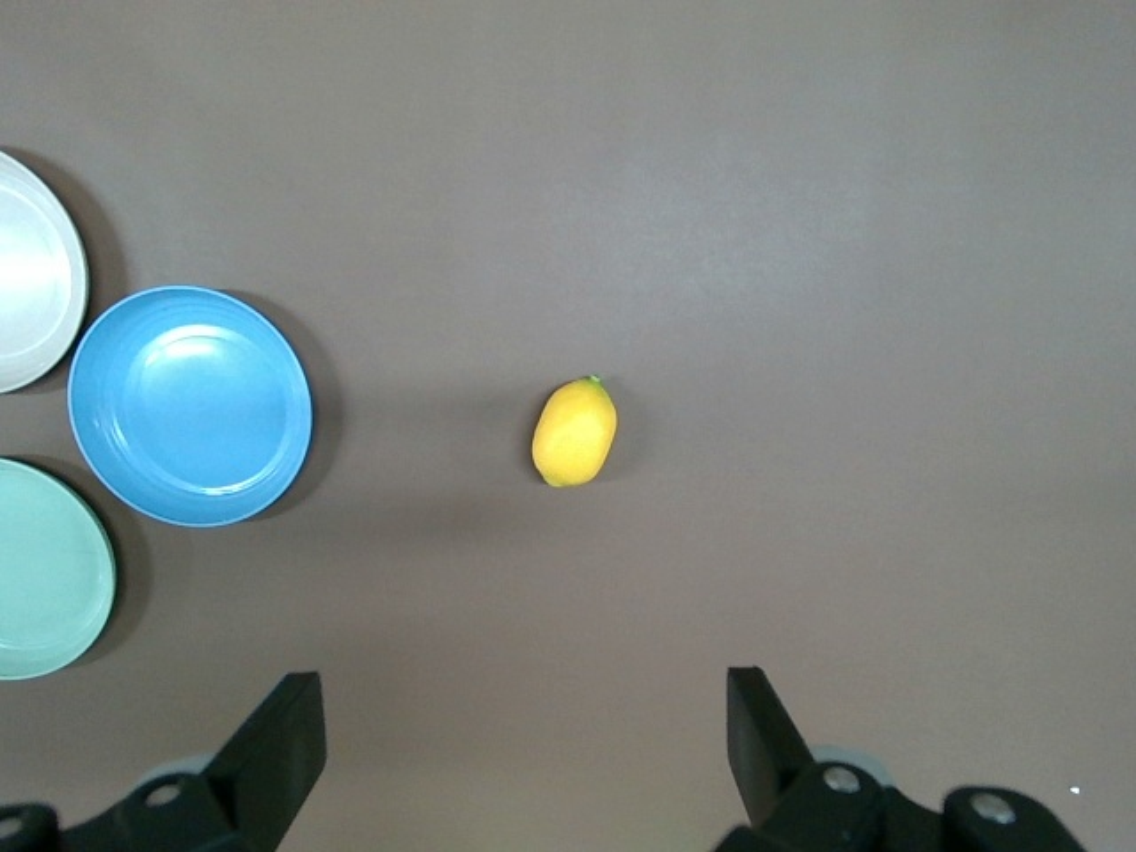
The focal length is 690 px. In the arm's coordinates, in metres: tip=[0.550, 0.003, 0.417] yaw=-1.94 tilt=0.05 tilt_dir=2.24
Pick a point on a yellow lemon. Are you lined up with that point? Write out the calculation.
Yellow lemon: at (574, 435)
Going straight down, the gripper lands at: (565, 430)
Offset right in the image ≈ 0.006 m
Offset up in the image ≈ -0.004 m
Image right, in the arm's axes = (cos(yaw), sin(yaw)) = (cos(-1.94), sin(-1.94)) = (-0.361, -0.933)
Image up, in the arm's axes = (-sin(yaw), cos(yaw)) = (0.933, -0.361)
Move = offset right × image right + offset up × image up = 0.006 × (-0.361, -0.933) + (-0.004) × (0.933, -0.361) = (-0.006, -0.004) m
New position = tip + move = (0.550, 0.003) + (-0.006, -0.004) = (0.544, -0.001) m
Distance to move = √((-0.006)² + (-0.004)²) = 0.007 m
Lined up (within 0.02 m)? 0.007 < 0.02, so yes
